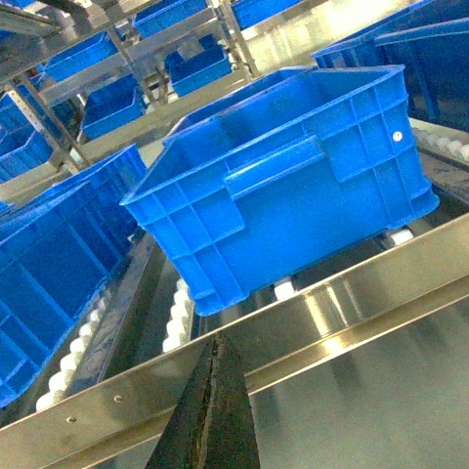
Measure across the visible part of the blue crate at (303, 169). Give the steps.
Actual size ≈ 29.7 cm
Endpoints: (157, 238), (408, 121)
Size in pixels = √((408 − 157)² + (238 − 121)²) = 277 px
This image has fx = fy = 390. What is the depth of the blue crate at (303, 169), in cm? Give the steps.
Depth = focal length × actual size / size in pixels = 390 × 29.7 / 277 = 41.8 cm
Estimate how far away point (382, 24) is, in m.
0.84
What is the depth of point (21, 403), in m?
0.53
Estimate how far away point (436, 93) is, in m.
0.67
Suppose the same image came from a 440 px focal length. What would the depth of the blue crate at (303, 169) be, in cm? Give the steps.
Depth = focal length × actual size / size in pixels = 440 × 29.7 / 277 = 47.2 cm
